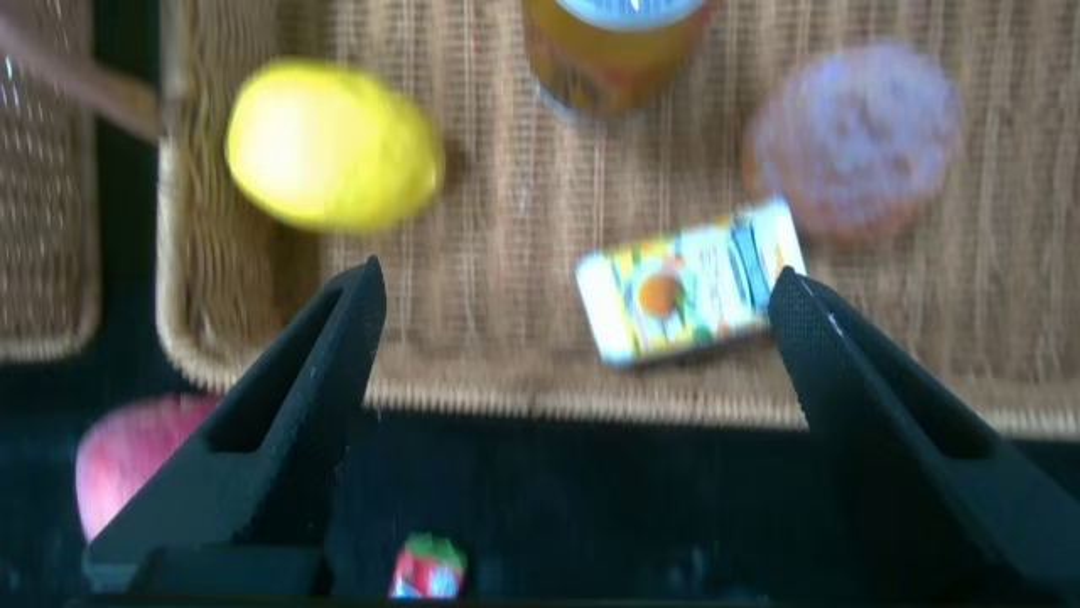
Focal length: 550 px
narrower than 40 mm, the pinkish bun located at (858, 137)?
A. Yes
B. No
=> B
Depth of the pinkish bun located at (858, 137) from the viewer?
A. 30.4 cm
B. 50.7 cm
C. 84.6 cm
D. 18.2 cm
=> D
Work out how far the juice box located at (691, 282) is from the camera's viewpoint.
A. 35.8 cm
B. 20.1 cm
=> B
